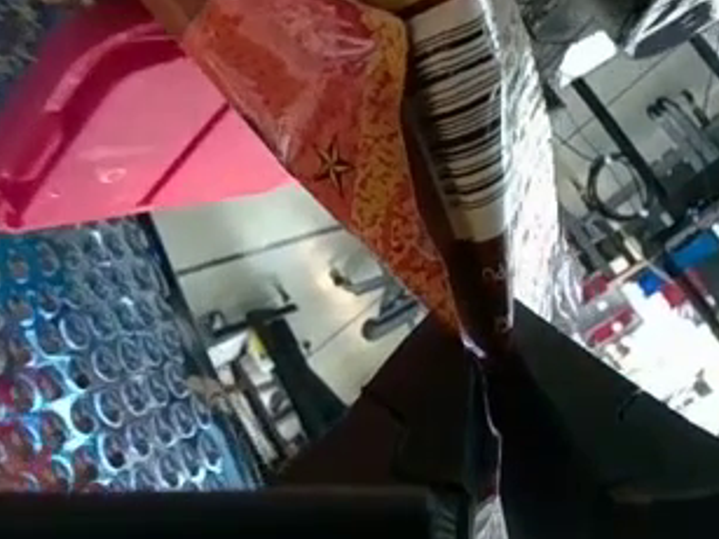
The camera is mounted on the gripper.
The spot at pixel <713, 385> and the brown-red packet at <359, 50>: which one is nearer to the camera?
The brown-red packet at <359, 50>.
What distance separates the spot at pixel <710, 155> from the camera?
2.688 meters.
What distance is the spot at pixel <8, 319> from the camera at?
0.184 meters.
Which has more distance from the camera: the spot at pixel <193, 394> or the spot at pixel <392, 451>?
The spot at pixel <193, 394>.
